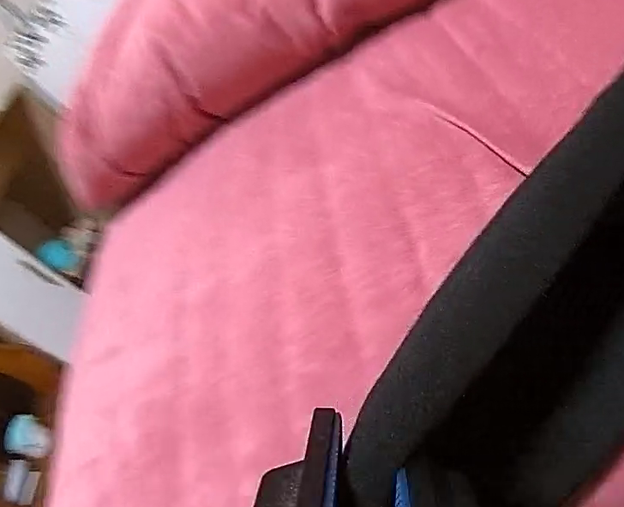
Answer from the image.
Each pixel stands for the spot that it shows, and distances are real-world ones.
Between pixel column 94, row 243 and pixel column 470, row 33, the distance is 1.76 metres.
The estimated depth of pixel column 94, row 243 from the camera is 1.88 metres.
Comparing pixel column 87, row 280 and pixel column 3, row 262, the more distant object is pixel column 87, row 280.
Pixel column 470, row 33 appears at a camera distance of 0.40 metres.
